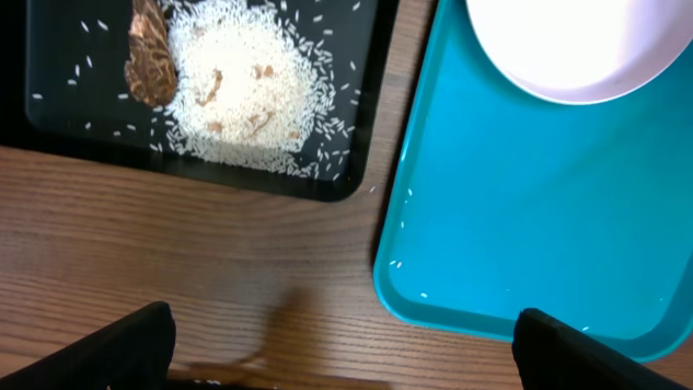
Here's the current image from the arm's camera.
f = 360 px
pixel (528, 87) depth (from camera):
26.8 cm.
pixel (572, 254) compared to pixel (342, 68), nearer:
Pixel (342, 68).
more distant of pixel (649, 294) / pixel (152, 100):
Pixel (649, 294).
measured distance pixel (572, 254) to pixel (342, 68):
25.8 cm.
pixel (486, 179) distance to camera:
29.8 cm.
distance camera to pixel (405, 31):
27.4 cm.
